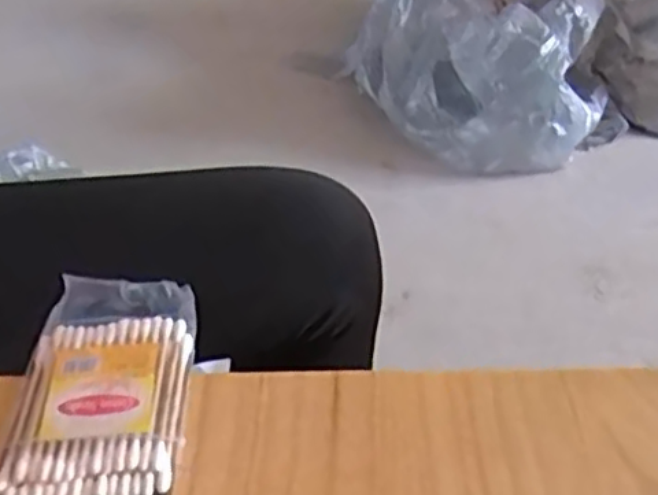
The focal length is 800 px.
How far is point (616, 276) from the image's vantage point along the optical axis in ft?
3.647

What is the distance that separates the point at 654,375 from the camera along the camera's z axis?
1.119ft

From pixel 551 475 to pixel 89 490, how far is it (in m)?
0.170

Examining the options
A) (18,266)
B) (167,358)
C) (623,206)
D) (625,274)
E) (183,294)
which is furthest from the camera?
(623,206)

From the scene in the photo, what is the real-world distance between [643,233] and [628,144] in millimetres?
240

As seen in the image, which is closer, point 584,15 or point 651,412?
point 651,412

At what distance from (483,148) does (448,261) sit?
228 millimetres

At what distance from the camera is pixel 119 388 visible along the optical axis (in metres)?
0.319

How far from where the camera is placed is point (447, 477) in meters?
0.303

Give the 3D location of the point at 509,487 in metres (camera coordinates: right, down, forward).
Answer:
(0.068, 0.091, 0.299)

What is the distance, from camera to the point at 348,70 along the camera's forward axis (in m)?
1.470

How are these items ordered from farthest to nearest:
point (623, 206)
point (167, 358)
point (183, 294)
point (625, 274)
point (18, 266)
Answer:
point (623, 206) → point (625, 274) → point (18, 266) → point (183, 294) → point (167, 358)

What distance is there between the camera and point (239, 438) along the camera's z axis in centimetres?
31.4

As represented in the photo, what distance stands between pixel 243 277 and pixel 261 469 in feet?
0.591

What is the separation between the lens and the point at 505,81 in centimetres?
120.9

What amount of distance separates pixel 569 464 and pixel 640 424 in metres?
0.038

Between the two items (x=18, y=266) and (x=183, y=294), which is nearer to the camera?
(x=183, y=294)

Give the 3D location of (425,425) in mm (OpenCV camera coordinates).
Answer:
(39, 72, 320)

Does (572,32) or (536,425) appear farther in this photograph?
(572,32)

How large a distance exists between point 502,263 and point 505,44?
0.336 metres

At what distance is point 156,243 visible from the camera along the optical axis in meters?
0.461

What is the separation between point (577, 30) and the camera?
1.306m

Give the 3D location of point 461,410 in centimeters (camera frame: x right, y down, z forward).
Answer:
(5.4, 6.7, 32.4)
